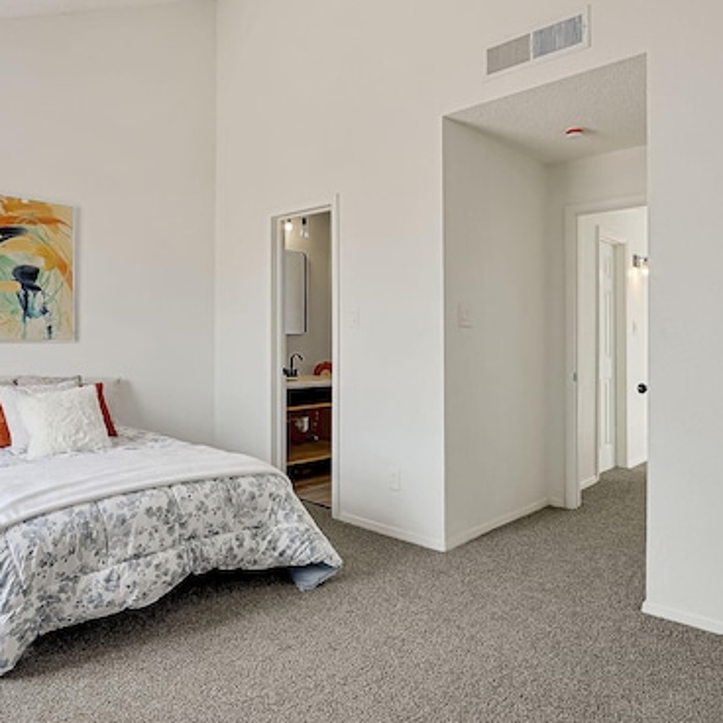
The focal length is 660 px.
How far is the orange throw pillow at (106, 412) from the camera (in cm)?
402.0
